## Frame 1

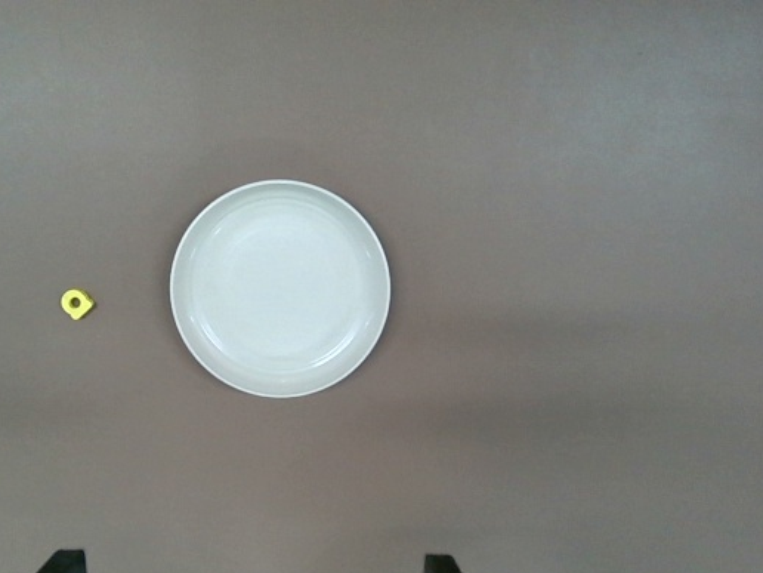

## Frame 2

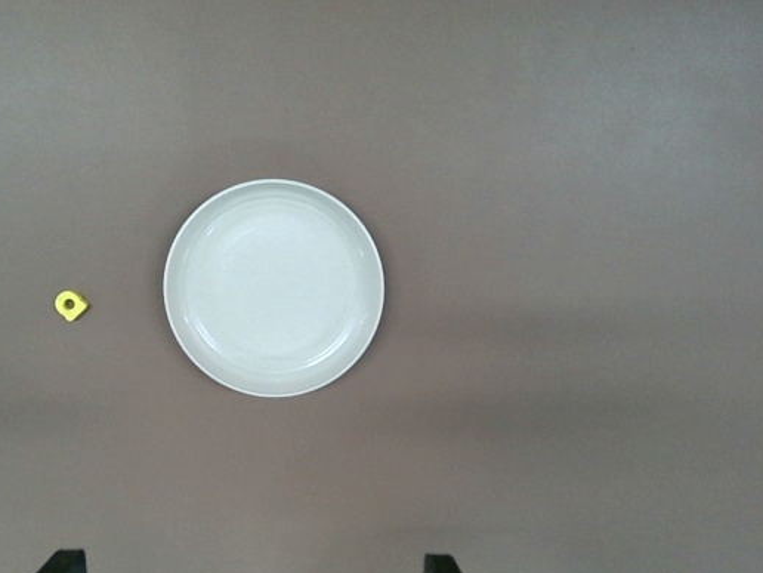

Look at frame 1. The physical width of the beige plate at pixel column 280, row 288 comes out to 7.8 in.
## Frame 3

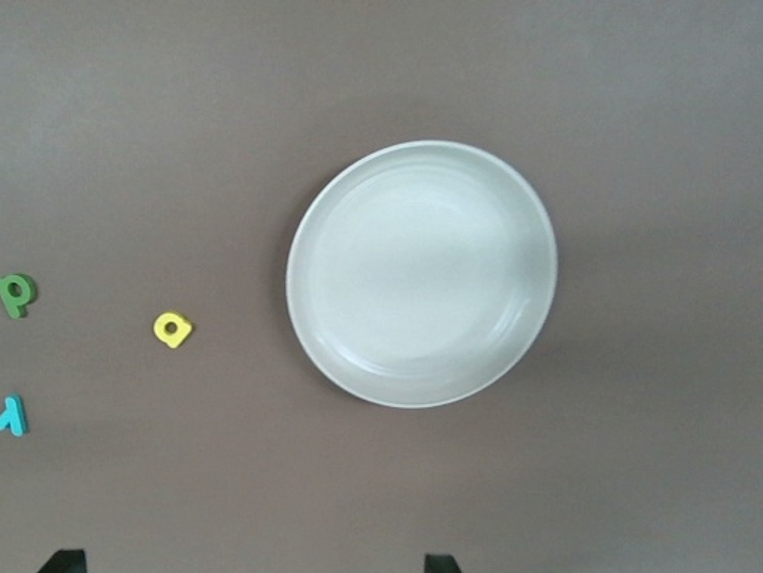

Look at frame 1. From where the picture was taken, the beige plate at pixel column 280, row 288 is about 21.1 in away.
